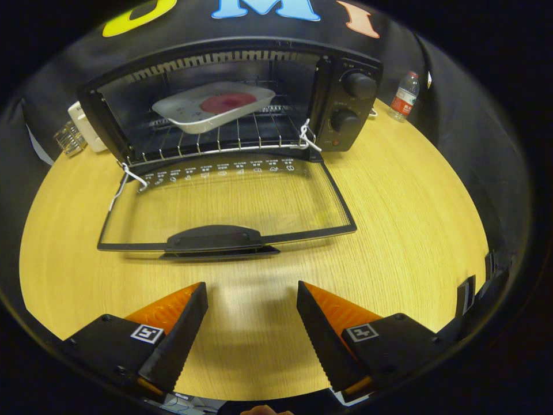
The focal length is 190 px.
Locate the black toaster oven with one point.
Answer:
(227, 98)

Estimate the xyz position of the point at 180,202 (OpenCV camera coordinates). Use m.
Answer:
(-0.112, -0.008, 0.198)

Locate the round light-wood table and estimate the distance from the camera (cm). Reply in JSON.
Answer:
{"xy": [400, 230], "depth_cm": 18.4}

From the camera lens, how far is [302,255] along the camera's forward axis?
0.17 meters

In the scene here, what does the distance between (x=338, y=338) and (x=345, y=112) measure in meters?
0.22

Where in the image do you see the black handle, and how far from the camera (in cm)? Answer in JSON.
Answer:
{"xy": [215, 239], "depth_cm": 12.9}

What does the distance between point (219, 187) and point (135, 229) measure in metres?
0.12

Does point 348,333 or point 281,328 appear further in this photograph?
point 281,328

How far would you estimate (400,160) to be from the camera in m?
0.28

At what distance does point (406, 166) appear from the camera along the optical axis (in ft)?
0.88

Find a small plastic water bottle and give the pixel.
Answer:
(404, 95)

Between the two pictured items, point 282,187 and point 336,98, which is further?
point 282,187

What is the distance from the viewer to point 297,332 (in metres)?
0.12

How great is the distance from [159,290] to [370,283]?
0.20 metres

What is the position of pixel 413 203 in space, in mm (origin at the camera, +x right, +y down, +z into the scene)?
(200, -8, 212)

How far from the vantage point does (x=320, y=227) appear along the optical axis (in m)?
0.18

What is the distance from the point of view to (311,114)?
171mm

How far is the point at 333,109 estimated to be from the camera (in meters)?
0.16

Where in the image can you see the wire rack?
[227,135]

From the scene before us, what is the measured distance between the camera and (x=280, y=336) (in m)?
0.12

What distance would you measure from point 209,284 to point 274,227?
0.09m

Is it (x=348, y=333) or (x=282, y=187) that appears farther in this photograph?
(x=282, y=187)
